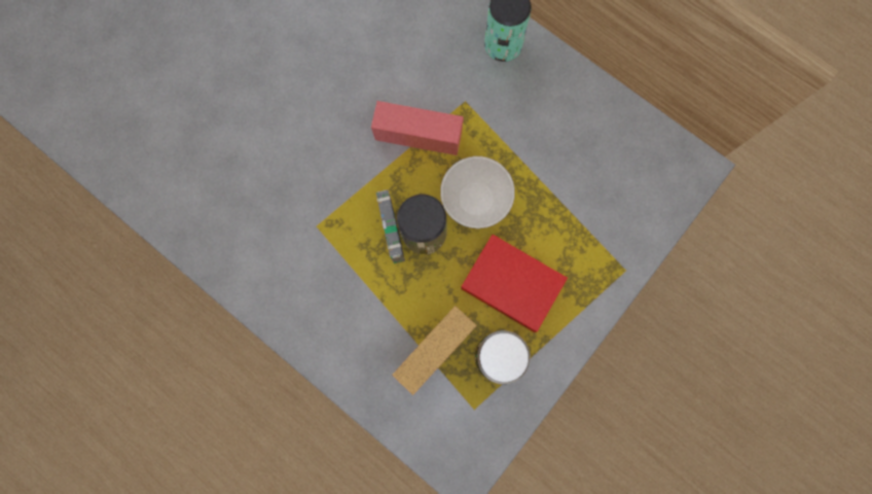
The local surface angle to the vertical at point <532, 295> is 90 deg.
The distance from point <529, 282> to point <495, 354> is 15 cm.
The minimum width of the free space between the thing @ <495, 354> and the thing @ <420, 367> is 2 cm.
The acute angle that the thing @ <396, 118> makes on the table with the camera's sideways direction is 11 deg.
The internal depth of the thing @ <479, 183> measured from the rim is 4 cm.
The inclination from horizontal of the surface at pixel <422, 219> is 0 deg.
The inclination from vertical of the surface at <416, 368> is 90 deg.
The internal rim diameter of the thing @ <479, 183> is 11 cm.
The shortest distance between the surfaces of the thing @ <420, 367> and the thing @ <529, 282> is 4 cm.
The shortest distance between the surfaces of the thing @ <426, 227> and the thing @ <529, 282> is 6 cm.
